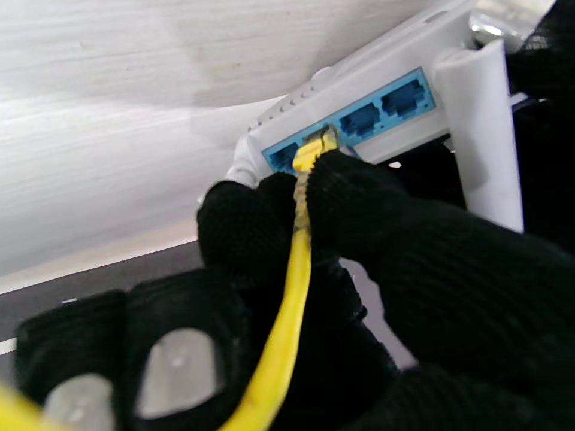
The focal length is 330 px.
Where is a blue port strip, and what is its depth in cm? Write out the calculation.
Position in the image: (390, 118)
Opposite edges: (341, 110), (358, 143)
Size in the image = √((358 − 341)² + (143 − 110)²) = 37 px
Actual size ≈ 1.4 cm
Depth = focal length × actual size / size in the image = 330 × 1.4 / 37 = 12.5 cm
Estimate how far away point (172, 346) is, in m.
0.064
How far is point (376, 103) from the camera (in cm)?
11.4
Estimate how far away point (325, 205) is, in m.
0.089
